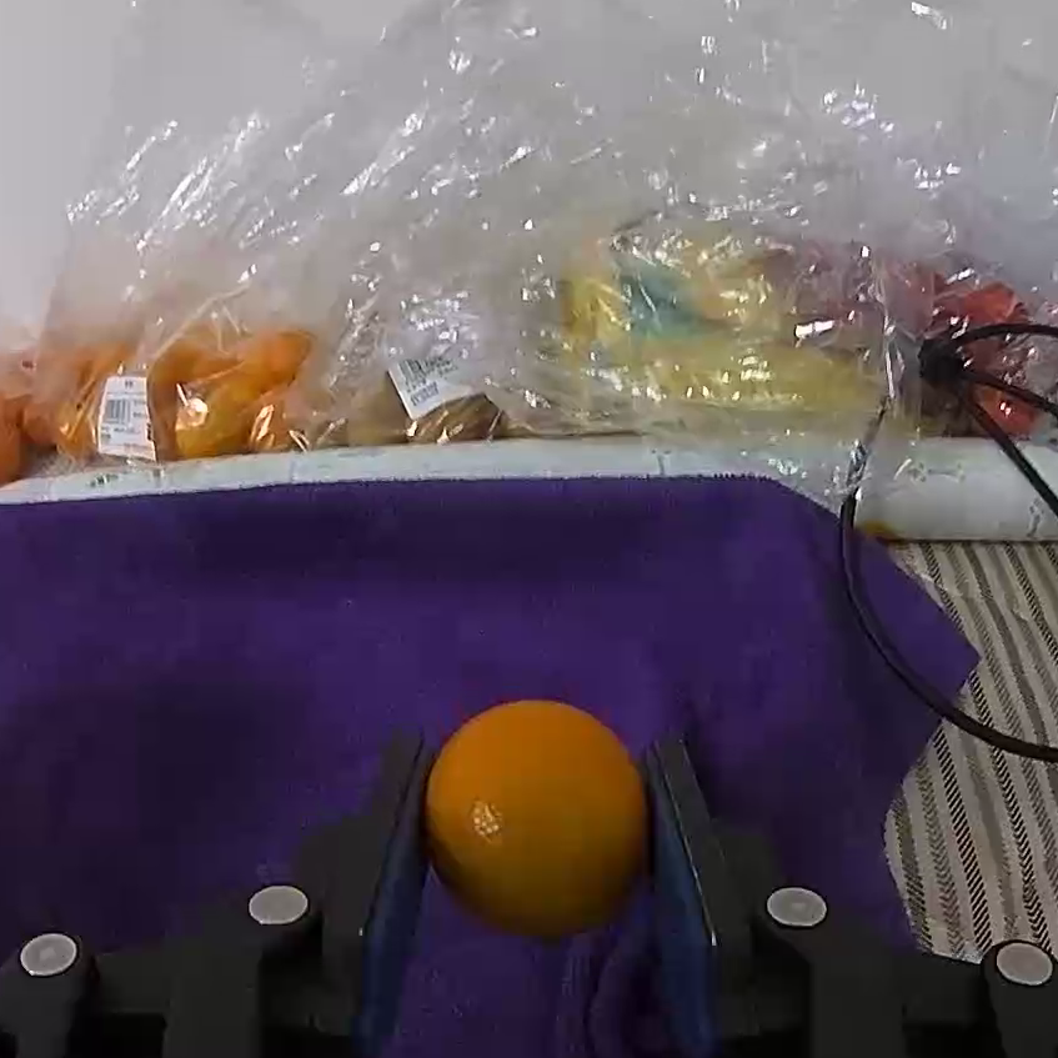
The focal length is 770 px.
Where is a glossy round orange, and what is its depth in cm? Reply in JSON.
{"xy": [532, 796], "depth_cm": 9.7}
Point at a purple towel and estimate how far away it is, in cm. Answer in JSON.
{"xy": [109, 706], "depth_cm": 22.2}
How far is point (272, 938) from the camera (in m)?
0.069
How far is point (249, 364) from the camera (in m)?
0.310
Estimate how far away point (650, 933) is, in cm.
14.7
